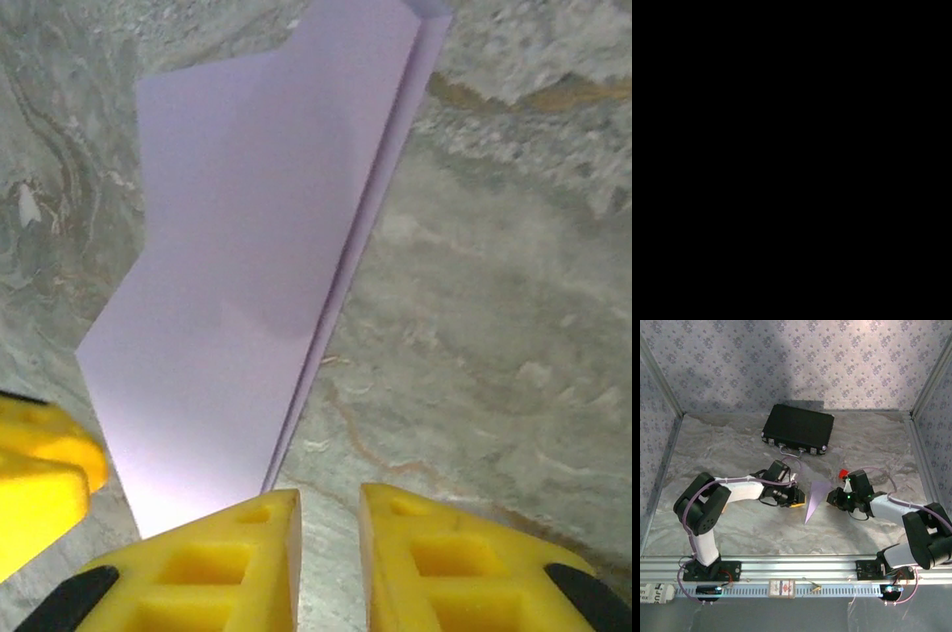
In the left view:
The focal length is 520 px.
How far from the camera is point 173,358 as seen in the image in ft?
0.53

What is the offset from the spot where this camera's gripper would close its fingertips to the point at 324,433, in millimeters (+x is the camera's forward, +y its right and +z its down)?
(29, -1, -7)

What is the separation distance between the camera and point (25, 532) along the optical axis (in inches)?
5.45

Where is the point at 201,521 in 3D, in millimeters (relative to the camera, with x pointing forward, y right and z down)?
(77, -17, 31)

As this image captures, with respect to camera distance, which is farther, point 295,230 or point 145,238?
point 145,238

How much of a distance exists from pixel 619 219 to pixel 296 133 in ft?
0.22

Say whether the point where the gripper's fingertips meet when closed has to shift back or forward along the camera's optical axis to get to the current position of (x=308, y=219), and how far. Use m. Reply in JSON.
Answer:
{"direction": "forward", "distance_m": 0.022}

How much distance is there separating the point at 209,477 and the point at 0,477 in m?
0.06

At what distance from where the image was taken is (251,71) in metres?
0.12

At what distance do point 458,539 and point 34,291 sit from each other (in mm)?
218

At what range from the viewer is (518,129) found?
8.2 cm

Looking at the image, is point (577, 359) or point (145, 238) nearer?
point (577, 359)

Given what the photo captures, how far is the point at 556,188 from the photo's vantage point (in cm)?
8.0

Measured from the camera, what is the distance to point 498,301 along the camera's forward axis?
0.292 ft

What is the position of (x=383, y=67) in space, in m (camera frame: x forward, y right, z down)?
(0.097, 0.013, -0.047)

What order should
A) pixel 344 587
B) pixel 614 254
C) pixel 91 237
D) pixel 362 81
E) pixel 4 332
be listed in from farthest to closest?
pixel 4 332, pixel 91 237, pixel 344 587, pixel 362 81, pixel 614 254

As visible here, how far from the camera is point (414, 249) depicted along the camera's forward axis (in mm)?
99

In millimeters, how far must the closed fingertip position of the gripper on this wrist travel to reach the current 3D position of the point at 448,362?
35

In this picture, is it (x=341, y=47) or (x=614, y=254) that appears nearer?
(x=614, y=254)

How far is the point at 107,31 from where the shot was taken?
0.516ft

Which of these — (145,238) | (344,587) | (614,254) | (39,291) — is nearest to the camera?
(614,254)

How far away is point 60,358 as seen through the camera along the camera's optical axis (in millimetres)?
222

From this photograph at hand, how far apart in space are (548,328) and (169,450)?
0.430 feet

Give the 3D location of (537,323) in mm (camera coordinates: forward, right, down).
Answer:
(85, 37, 1)

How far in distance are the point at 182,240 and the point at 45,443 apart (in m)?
0.08

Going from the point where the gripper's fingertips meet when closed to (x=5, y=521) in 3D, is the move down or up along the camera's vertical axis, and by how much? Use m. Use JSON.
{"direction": "down", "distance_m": 0.018}

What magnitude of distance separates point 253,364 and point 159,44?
0.09 meters
